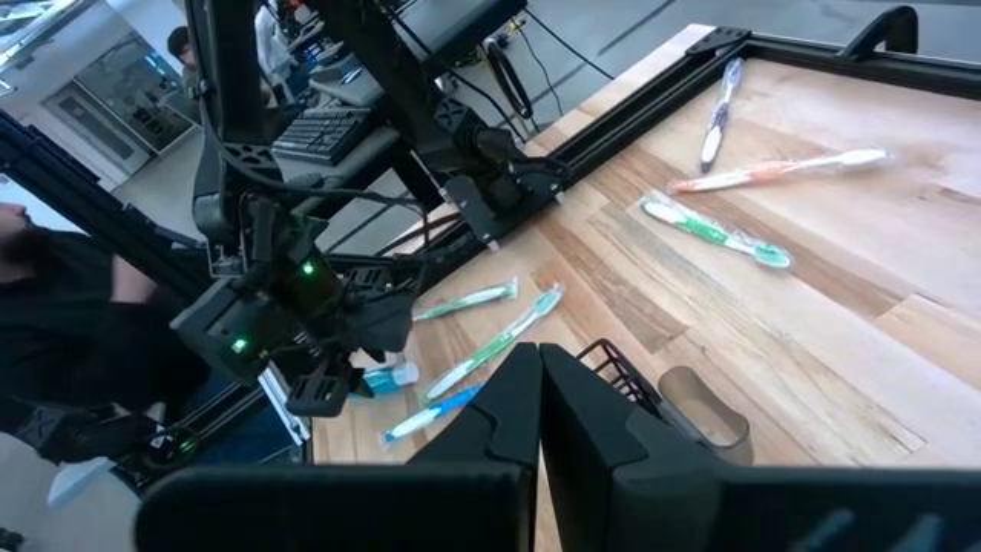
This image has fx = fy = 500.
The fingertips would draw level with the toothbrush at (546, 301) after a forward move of 15.5 in.
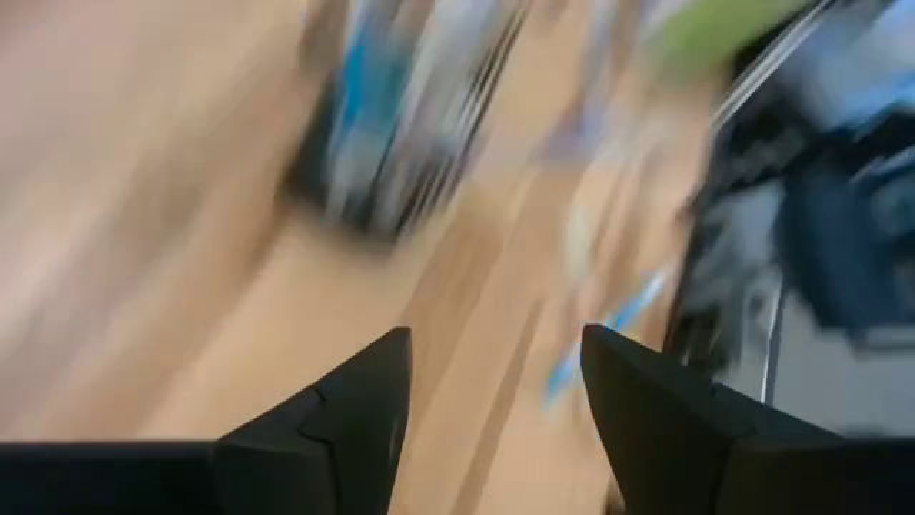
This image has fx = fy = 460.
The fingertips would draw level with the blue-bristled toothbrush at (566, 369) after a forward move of 8.8 in.
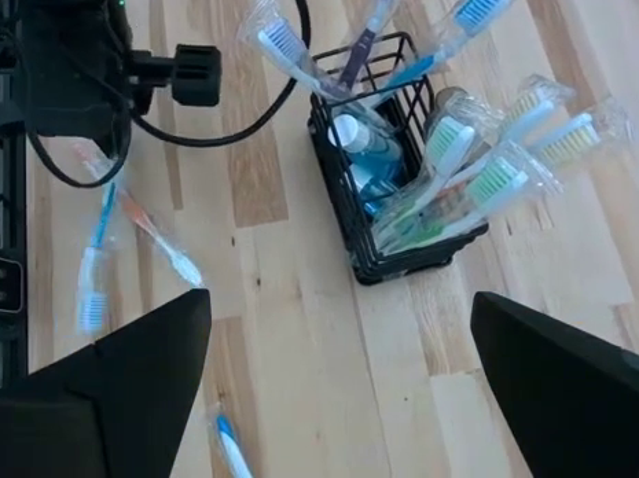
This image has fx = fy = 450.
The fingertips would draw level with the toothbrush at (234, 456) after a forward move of 6.1 in.
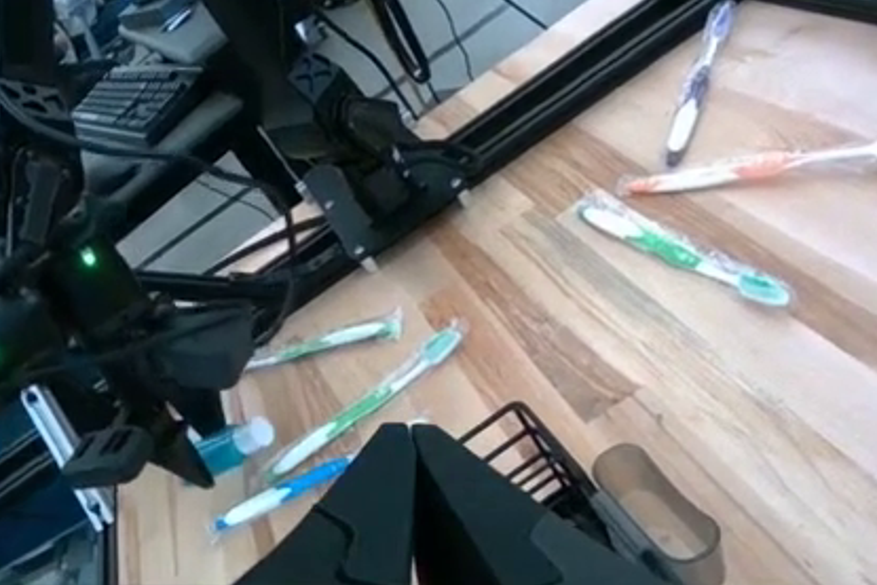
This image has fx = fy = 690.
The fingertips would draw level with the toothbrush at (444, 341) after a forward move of 15.5 in.
